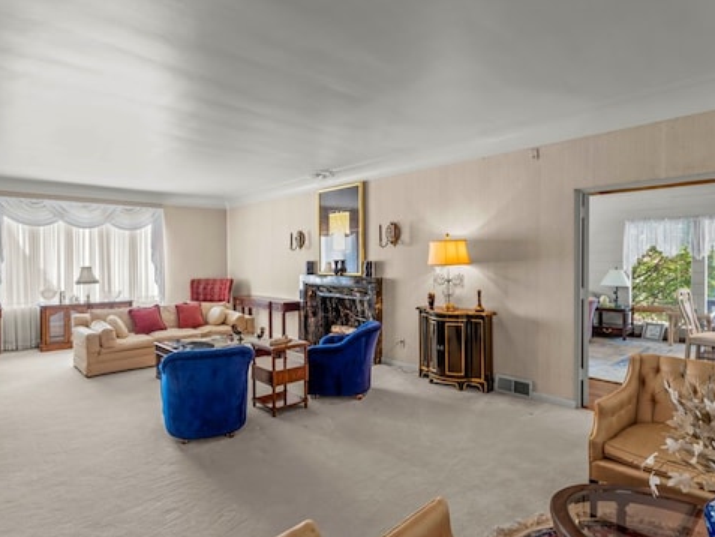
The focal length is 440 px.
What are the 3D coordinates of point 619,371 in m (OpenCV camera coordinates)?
(3.43, 1.34, 5.97)

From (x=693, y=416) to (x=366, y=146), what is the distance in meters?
4.27

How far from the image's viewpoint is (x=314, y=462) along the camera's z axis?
128 inches

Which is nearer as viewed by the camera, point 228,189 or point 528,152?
point 528,152

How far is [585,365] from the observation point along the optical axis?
4454 millimetres

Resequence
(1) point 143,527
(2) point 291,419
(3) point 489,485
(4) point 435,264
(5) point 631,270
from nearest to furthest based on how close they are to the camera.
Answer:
(1) point 143,527 → (3) point 489,485 → (2) point 291,419 → (4) point 435,264 → (5) point 631,270

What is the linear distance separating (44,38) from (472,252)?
439 centimetres

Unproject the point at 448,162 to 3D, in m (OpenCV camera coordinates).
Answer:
(1.12, -1.31, 5.47)

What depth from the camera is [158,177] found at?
22.5 feet

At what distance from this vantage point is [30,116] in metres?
3.92

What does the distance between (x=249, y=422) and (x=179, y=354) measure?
3.28 feet

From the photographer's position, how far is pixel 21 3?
2.16 metres

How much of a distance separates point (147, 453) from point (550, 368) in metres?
3.81

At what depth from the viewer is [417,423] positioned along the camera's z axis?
13.2 ft

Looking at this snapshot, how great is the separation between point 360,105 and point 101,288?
21.7 feet

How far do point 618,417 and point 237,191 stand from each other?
23.7 ft

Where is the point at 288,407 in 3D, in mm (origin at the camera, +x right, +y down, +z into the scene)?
(-685, 1358, 4371)

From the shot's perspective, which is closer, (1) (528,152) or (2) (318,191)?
(1) (528,152)

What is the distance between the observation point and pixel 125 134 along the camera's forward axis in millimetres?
4519

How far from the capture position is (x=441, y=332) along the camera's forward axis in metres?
5.19

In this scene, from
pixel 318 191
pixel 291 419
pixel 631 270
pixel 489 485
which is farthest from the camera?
pixel 631 270

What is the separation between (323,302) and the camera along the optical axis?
282 inches
